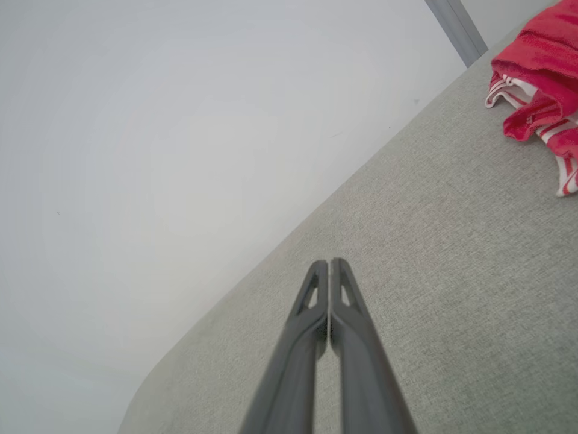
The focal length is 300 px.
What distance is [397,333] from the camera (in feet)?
0.644

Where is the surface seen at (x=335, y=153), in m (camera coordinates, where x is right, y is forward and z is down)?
(0.094, 0.593, -0.126)

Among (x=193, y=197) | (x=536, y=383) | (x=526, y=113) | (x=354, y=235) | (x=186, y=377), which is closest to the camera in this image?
(x=536, y=383)

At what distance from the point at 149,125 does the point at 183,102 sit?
0.236ft

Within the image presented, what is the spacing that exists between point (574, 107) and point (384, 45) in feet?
1.360

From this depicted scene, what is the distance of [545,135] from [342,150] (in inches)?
16.66

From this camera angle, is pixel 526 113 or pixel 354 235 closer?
pixel 526 113

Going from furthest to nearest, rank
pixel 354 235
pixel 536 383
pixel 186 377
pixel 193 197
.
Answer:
pixel 193 197 > pixel 186 377 > pixel 354 235 > pixel 536 383

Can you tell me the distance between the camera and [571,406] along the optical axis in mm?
110

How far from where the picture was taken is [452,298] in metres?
0.180

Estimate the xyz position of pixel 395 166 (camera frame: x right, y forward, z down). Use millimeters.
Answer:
(123, 336, -59)

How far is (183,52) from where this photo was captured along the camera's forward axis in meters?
0.512

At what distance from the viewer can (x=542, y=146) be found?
19.0 centimetres

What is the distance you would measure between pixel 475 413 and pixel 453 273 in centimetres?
8.0

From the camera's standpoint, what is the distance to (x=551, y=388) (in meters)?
0.119

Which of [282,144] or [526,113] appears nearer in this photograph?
[526,113]

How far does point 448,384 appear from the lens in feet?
0.507

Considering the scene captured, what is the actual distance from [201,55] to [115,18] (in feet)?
0.416

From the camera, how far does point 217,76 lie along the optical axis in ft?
1.746

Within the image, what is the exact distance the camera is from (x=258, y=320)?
0.360 m

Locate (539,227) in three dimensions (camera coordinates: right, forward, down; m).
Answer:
(0.149, 0.161, 0.006)

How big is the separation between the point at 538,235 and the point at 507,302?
0.146ft
